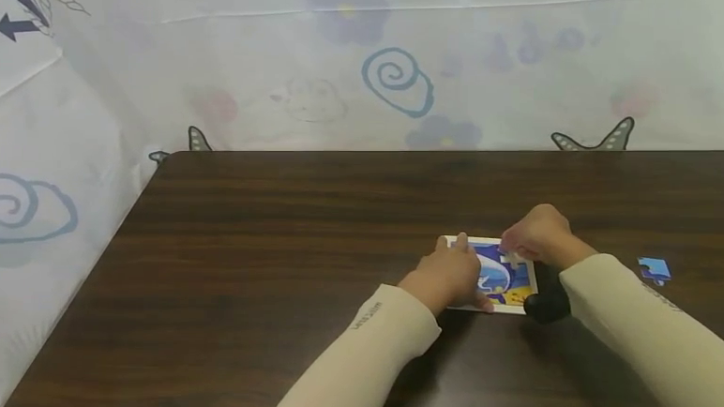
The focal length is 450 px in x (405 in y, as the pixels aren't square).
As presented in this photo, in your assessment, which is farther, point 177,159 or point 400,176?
point 177,159

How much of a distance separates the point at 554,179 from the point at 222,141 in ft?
1.770

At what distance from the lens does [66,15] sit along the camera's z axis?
55.6 cm

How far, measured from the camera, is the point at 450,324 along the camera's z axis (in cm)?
52.5

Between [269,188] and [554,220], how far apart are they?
423 millimetres

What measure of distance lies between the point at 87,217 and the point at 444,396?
501 mm

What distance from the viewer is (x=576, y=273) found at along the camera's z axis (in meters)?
0.408

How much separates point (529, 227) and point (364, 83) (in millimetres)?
321

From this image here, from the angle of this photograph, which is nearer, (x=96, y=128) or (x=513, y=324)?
(x=513, y=324)

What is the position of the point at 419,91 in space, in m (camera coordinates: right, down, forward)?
(0.084, -0.183, 0.644)

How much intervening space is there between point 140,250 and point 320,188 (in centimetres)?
26.3

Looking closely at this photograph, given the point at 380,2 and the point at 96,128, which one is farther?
the point at 96,128

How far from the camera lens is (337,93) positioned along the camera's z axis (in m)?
0.657

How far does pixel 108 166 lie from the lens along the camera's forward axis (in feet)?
2.032

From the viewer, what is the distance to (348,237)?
61.1 cm

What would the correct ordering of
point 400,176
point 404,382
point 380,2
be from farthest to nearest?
point 400,176 → point 380,2 → point 404,382

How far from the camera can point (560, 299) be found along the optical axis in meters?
0.471

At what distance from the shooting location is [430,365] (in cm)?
49.7

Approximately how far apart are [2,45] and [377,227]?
48.6cm

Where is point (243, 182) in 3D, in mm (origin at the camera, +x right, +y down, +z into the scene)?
(-192, -39, 734)

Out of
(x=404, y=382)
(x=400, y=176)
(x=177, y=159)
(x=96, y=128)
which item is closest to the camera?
(x=404, y=382)

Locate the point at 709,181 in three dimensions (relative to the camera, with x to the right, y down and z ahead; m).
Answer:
(0.507, -0.036, 0.653)

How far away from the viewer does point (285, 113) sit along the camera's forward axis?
0.696 metres
